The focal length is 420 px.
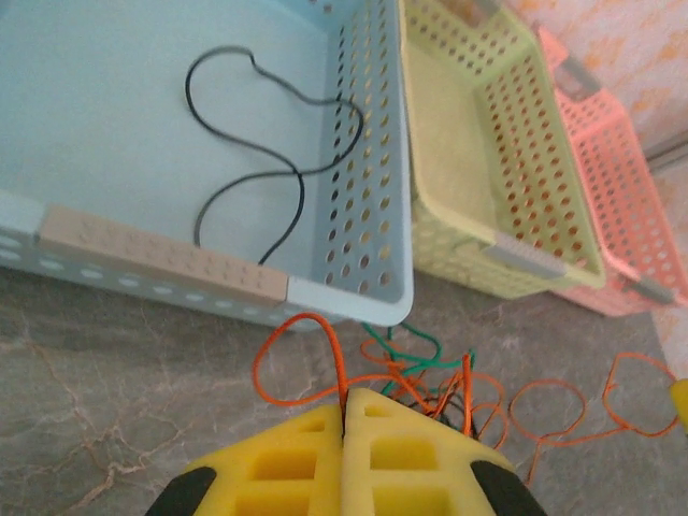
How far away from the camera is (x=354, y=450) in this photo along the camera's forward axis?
0.213 ft

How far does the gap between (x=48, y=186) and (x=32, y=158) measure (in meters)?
0.01

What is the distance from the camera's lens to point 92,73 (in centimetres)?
22.8

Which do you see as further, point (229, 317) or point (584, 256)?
point (584, 256)

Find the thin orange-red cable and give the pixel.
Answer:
(304, 316)

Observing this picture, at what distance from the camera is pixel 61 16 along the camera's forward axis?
0.23 m

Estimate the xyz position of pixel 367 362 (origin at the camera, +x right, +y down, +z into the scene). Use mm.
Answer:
(18, 67, 273)

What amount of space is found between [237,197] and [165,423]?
0.427ft

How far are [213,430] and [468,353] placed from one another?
20.9 centimetres

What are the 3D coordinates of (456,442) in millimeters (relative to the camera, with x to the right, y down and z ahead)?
(19, 29, 67)

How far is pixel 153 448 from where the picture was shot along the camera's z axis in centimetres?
18.8

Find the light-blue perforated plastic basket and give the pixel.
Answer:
[371, 161]

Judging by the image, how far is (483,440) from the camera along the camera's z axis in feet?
1.02

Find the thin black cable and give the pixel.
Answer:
(301, 185)

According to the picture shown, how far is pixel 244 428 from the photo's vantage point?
0.21m

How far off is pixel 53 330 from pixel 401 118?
20.4cm

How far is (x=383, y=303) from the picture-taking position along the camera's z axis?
0.602ft

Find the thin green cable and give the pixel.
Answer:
[424, 363]

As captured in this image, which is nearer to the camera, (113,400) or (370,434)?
(370,434)

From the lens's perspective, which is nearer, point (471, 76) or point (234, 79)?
point (234, 79)

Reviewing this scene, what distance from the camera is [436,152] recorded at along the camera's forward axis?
0.40 meters
